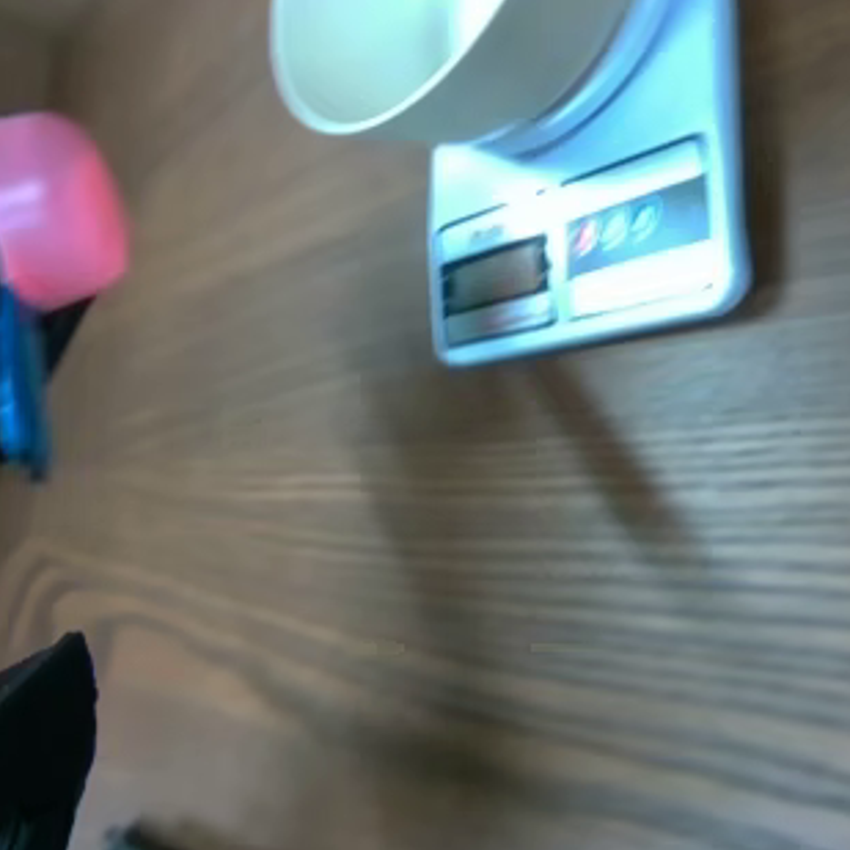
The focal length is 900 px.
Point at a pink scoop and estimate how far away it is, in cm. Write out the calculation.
Location: (37, 174)
Edge pixels: (18, 117), (79, 300)
Size in pixels = √((79 - 18)² + (300 - 117)²) = 193 px
Physical size ≈ 7.0 cm
Depth = focal length · physical size / size in pixels = 900 · 7.0 / 193 = 32.6 cm
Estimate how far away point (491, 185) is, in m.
0.378
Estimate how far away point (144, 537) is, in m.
0.620
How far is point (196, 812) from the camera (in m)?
0.516
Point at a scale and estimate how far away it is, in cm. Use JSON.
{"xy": [587, 204], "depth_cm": 34.0}
